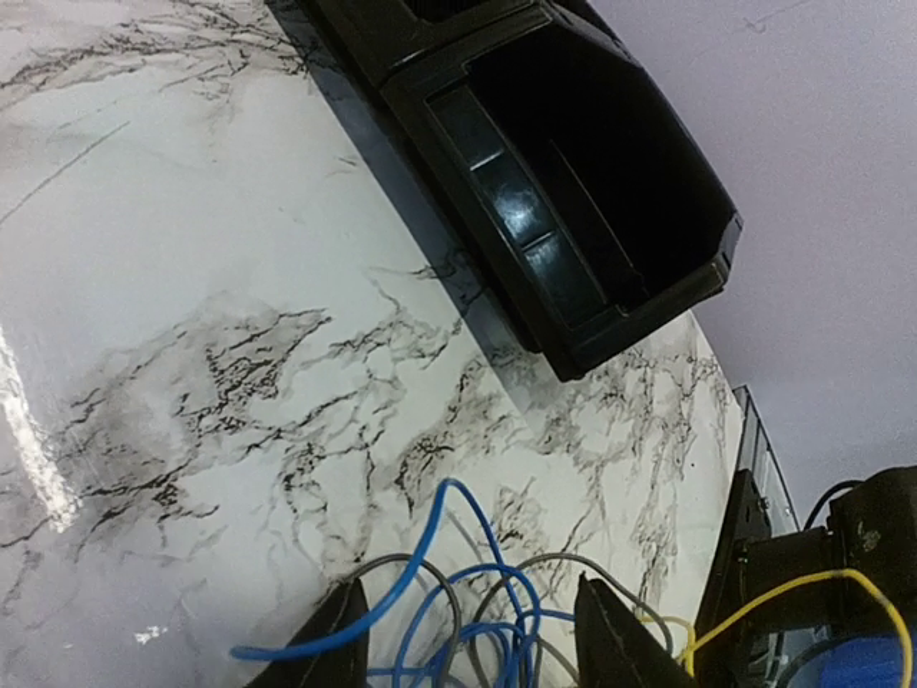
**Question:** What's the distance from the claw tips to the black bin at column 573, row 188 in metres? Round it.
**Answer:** 0.25m

